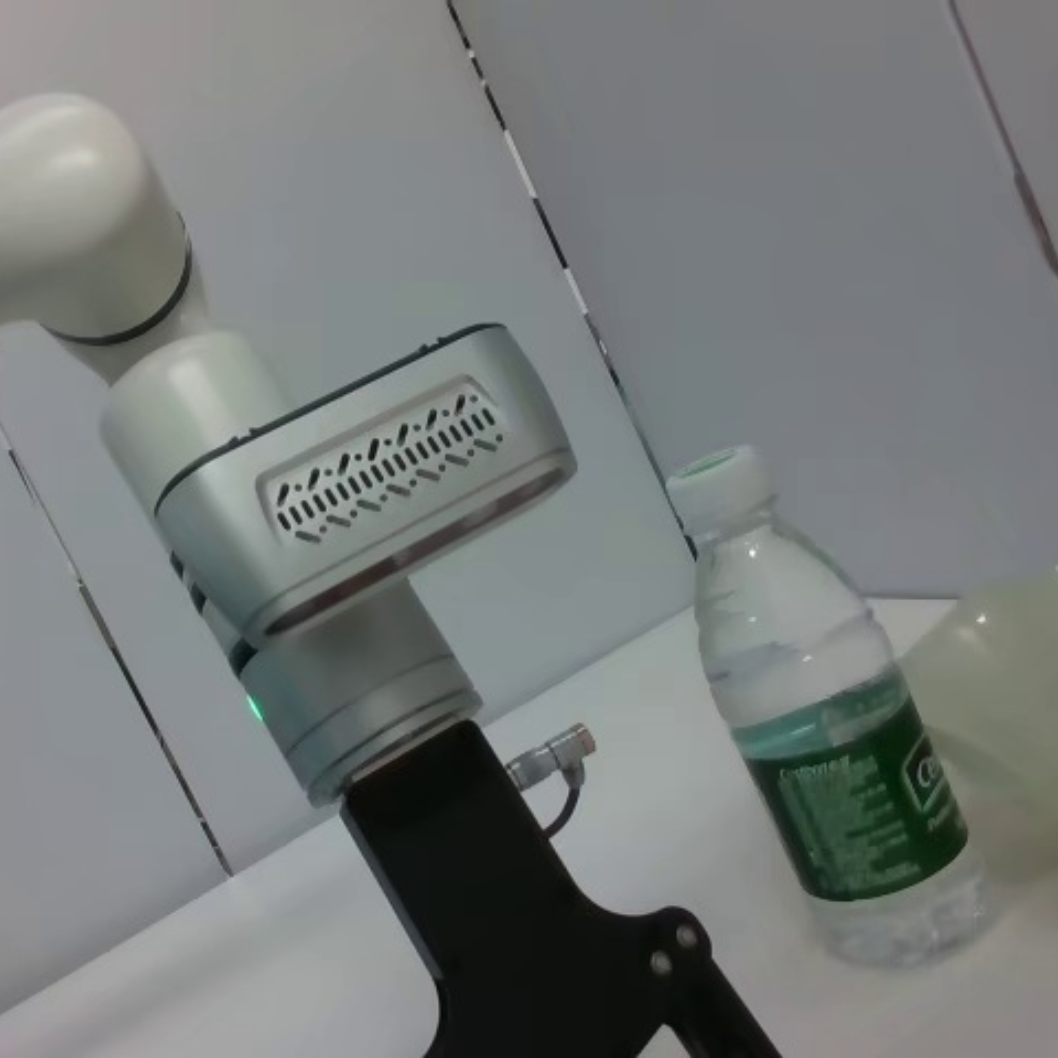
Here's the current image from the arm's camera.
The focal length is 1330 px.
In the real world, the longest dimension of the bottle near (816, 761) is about 0.180 metres.
